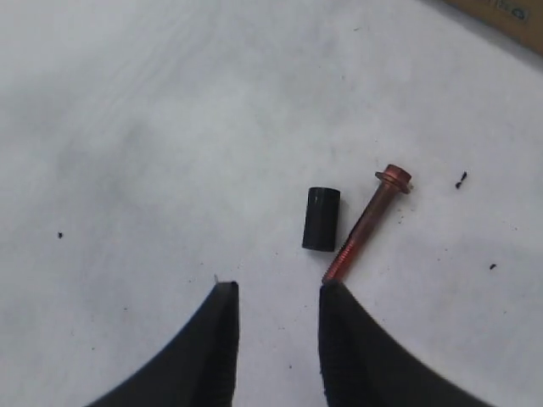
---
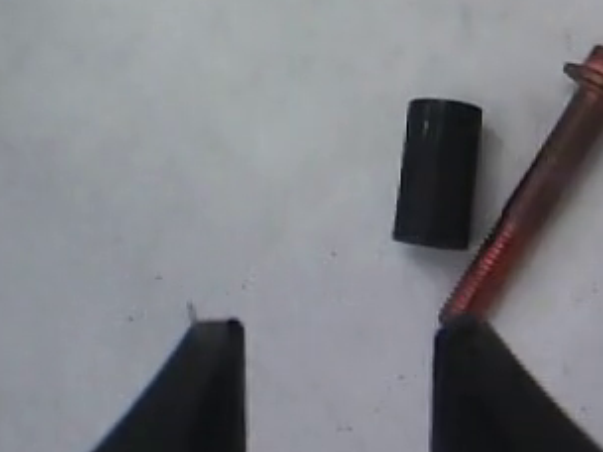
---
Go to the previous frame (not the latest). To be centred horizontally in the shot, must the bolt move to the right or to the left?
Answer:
left
